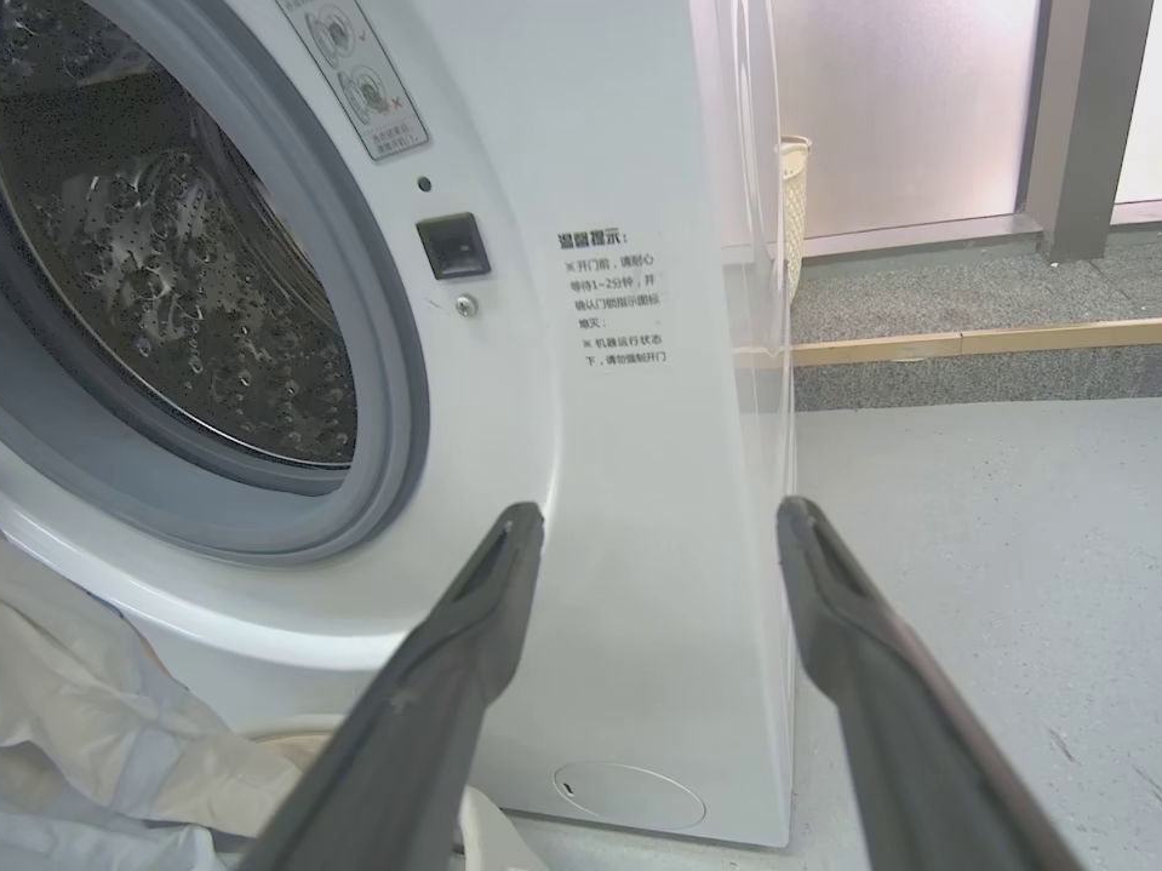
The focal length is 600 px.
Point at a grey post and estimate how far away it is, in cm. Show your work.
Location: (1095, 30)
Edge pixels: (1035, 123), (1127, 132)
Size in pixels = √((1127 - 1035)² + (132 - 123)²) = 92 px
True size ≈ 13.4 cm
Distance from the camera = focal length · true size / size in pixels = 600 · 13.4 / 92 = 87.4 cm
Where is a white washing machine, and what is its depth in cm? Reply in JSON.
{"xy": [396, 158], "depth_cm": 20.4}
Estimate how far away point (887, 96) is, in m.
1.004
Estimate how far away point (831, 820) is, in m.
0.475
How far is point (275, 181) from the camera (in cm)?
21.3
